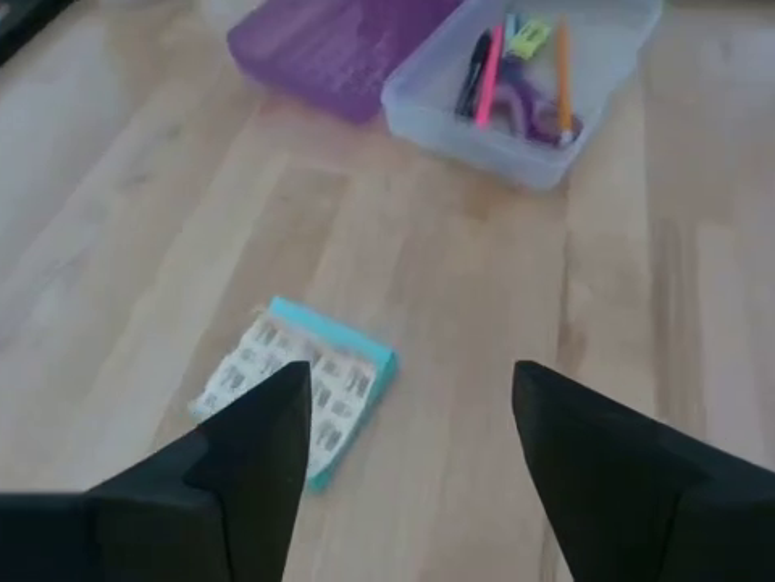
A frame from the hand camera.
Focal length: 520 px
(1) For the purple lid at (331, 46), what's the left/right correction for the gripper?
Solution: Left by 0.040 m.
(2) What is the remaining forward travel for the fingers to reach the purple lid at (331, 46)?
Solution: 0.354 m.
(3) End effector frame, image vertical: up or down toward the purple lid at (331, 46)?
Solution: Up.
